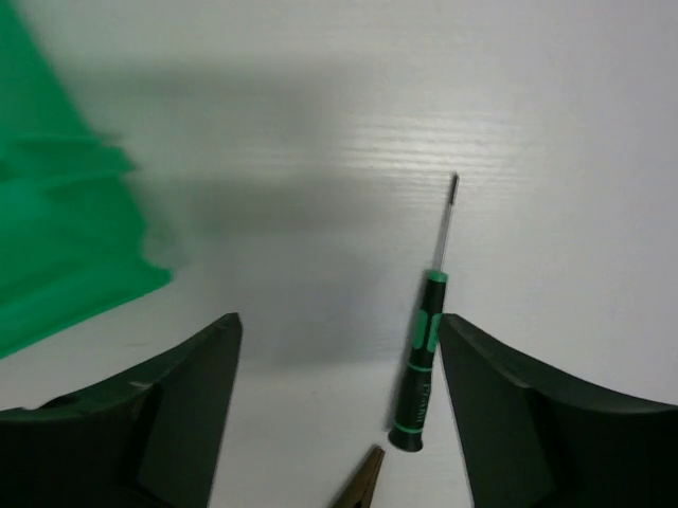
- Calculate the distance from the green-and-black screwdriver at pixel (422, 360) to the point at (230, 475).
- About 13.2 centimeters
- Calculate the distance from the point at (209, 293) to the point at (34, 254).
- About 8.2 centimeters
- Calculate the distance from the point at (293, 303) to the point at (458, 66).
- About 14.0 centimeters
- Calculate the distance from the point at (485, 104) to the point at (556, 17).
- About 4.9 centimeters
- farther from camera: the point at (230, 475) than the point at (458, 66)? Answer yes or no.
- Yes
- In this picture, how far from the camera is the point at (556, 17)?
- About 19.0 centimeters
